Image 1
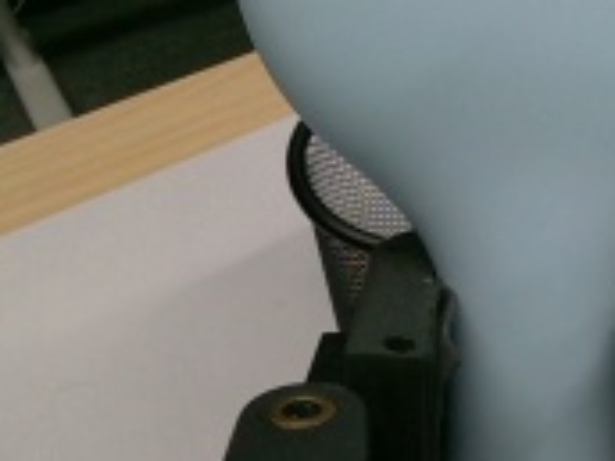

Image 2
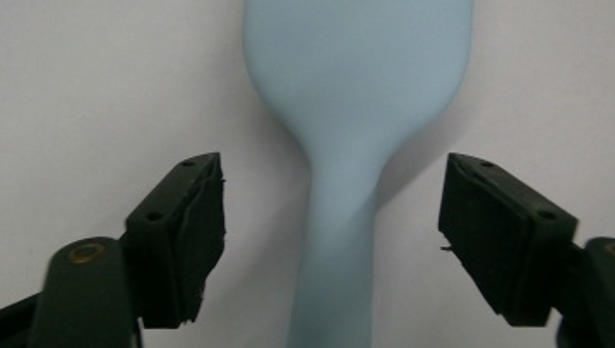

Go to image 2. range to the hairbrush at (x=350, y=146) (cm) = 11
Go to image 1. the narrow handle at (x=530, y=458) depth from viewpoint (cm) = 8
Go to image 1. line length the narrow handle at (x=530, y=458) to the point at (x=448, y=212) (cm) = 3
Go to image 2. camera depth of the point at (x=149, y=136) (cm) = 14
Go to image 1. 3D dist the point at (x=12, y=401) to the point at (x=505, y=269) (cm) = 27
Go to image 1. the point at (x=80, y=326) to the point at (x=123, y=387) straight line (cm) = 4
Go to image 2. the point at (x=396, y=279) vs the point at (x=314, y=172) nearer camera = point at (x=314, y=172)
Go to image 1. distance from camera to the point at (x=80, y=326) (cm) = 34
